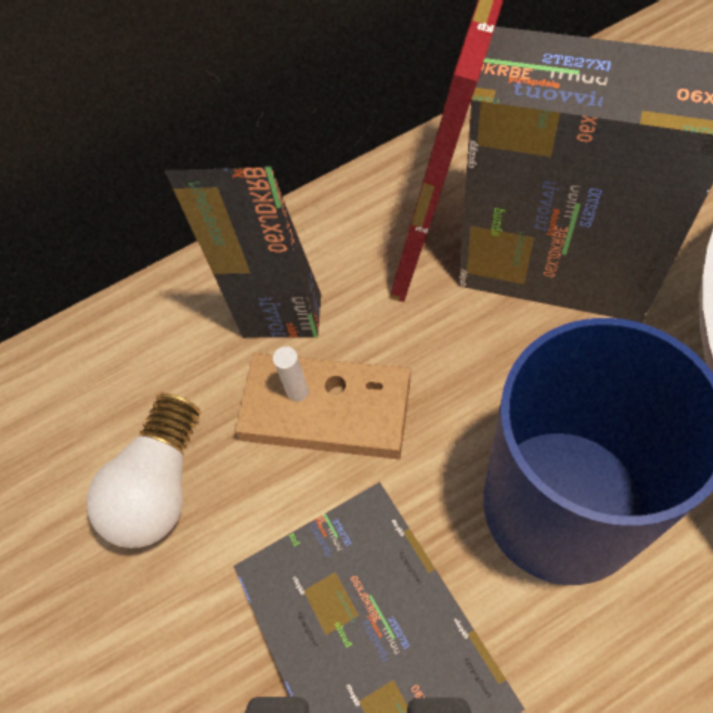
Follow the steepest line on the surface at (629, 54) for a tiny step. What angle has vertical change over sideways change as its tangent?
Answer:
about 0°
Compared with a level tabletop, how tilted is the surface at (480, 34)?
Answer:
about 11°
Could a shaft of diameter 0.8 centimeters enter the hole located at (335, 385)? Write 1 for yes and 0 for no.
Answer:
1
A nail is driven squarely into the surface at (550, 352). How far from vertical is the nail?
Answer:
about 90°
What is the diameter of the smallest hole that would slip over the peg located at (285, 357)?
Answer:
about 1.2 centimeters
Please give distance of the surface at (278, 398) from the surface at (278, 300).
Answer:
about 5.3 centimeters
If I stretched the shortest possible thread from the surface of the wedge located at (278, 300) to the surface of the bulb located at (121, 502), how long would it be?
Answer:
about 5.6 centimeters
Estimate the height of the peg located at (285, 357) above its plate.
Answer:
about 4.1 centimeters
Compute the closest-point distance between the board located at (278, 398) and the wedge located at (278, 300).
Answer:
about 1.7 centimeters
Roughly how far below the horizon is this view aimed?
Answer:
about 62°
